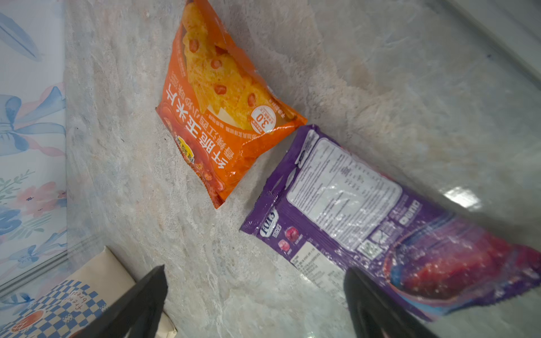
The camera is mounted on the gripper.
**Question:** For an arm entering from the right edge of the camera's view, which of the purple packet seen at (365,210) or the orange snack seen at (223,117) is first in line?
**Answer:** the purple packet

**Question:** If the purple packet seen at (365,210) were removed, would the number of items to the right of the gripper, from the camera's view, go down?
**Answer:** yes

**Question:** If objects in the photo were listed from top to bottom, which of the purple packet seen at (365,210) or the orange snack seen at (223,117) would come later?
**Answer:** the purple packet

